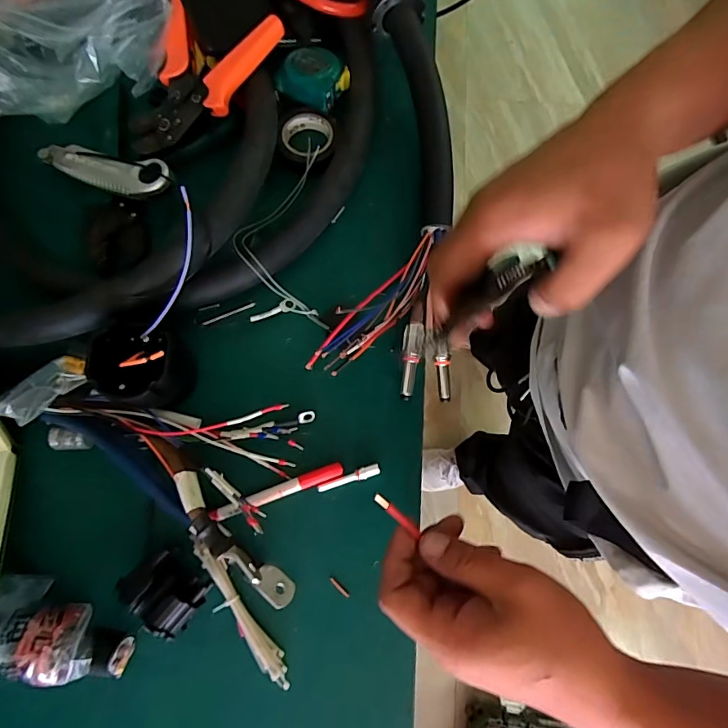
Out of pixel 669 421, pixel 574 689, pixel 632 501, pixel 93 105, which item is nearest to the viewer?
pixel 574 689

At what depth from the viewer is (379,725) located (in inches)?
14.77

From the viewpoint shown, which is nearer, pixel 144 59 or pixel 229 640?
pixel 229 640

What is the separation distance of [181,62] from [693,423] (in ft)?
1.73

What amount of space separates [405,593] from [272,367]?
255 mm

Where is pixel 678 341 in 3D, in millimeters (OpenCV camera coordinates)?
(165, -12, 241)

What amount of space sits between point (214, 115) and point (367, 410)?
33.0 cm

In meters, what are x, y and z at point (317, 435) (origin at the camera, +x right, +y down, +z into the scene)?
(-0.043, 0.066, 0.425)

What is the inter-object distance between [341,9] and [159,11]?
0.18 metres

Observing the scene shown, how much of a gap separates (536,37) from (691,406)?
177.5cm

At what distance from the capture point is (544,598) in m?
0.23

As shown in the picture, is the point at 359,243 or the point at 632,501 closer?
the point at 632,501

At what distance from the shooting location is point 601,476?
12.26 inches

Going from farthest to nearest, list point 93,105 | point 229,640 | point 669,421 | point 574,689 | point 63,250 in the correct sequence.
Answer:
point 93,105 > point 63,250 > point 229,640 > point 669,421 > point 574,689

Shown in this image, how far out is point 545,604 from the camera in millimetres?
232

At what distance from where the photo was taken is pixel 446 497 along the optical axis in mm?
1223

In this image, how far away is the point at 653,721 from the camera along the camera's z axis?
212 mm

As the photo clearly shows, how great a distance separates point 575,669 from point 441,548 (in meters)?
0.08

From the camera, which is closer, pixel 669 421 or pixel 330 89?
pixel 669 421

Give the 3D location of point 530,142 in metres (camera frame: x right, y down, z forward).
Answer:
(0.513, -0.680, 1.410)

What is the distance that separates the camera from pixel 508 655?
21.9 centimetres

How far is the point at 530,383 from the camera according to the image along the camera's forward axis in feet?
1.37

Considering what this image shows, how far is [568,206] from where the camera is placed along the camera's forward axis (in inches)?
8.16
